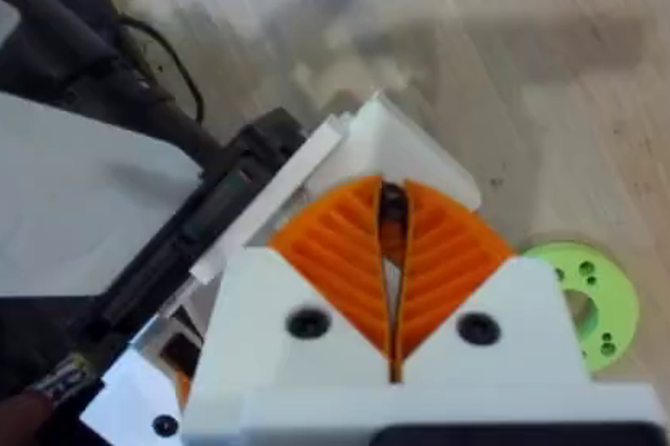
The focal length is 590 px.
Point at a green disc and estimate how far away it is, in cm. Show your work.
Location: (591, 276)
Opposite edges: (563, 242), (624, 352)
Apparent size = √((624 − 563)² + (352 − 242)²) = 126 px
True size ≈ 8.3 cm
Depth = focal length × true size ÷ apparent size = 590 × 8.3 ÷ 126 = 38.9 cm
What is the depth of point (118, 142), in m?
0.176
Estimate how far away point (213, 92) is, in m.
0.393
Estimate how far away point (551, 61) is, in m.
0.365
